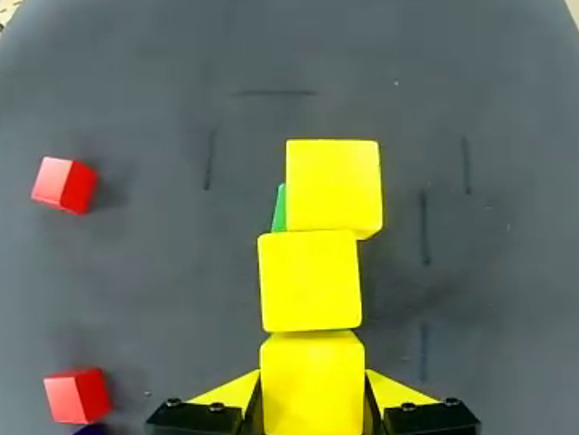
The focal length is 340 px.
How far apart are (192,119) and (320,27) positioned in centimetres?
11.3

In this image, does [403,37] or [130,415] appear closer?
[130,415]

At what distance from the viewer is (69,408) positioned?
0.479ft

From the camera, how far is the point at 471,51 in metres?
0.211

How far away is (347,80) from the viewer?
209 millimetres

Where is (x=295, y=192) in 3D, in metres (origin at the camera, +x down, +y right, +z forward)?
(-0.008, 0.002, 0.106)

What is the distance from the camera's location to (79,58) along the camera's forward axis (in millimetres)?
235

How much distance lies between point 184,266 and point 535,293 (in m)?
0.219

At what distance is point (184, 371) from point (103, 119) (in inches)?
7.25

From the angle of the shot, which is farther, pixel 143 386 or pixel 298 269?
pixel 143 386

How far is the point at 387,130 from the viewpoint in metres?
0.199

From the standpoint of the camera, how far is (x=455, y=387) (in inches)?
6.42

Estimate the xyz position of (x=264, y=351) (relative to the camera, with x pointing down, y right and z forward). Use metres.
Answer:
(0.037, -0.007, 0.089)

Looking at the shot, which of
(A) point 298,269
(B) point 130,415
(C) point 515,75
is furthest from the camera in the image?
(C) point 515,75

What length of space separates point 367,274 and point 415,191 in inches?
2.26

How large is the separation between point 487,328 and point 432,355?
3.9cm

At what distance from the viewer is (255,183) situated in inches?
7.76

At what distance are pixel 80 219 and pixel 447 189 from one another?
239 mm

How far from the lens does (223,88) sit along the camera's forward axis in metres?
0.213

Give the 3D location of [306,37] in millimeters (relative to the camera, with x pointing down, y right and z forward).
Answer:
(-130, 9, 219)

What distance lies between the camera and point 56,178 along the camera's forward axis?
0.579 feet

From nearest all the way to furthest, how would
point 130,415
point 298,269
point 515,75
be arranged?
point 298,269
point 130,415
point 515,75
